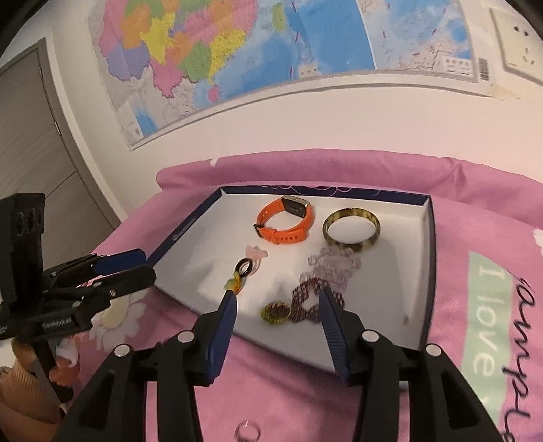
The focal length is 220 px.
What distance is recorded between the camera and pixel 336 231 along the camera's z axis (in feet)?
0.747

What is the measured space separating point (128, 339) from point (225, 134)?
0.379 metres

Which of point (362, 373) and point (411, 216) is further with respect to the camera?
point (411, 216)

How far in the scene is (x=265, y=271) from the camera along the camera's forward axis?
0.216 m

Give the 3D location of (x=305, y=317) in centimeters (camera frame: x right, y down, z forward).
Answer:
(2.7, 7.6, 16.2)

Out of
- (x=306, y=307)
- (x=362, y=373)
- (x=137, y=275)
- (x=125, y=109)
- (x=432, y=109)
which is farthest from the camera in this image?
(x=125, y=109)

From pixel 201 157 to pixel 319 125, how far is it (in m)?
0.298

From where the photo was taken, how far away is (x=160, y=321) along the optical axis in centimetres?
20.3

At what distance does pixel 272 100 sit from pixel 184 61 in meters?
0.210

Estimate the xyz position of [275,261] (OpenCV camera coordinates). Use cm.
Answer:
(0.4, 4.2, 22.2)

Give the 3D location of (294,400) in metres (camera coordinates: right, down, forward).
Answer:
(0.015, 0.120, 0.113)

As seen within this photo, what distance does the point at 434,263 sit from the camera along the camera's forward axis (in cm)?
12.9

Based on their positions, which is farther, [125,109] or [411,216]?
[125,109]

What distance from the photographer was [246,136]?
383 mm

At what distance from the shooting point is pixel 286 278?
0.659 feet

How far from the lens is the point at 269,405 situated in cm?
11.4

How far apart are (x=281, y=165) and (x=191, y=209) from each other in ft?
0.572

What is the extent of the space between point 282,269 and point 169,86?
45.2cm

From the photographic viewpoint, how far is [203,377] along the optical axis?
0.193 ft

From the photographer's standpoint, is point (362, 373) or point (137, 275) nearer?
point (362, 373)

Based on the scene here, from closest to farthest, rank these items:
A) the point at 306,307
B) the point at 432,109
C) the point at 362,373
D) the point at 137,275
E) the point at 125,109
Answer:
the point at 362,373
the point at 137,275
the point at 306,307
the point at 432,109
the point at 125,109

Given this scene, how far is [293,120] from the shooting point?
31.6 cm

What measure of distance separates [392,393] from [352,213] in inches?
8.38
